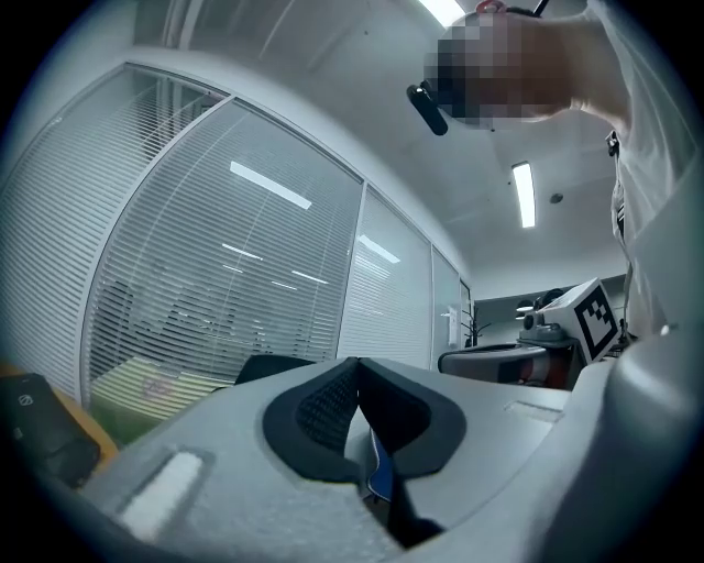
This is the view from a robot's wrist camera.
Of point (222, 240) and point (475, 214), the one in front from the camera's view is point (222, 240).
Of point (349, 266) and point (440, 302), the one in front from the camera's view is point (349, 266).
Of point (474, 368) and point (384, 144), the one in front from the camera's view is point (474, 368).
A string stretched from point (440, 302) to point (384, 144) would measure 6 feet.
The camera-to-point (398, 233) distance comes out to 5 feet.
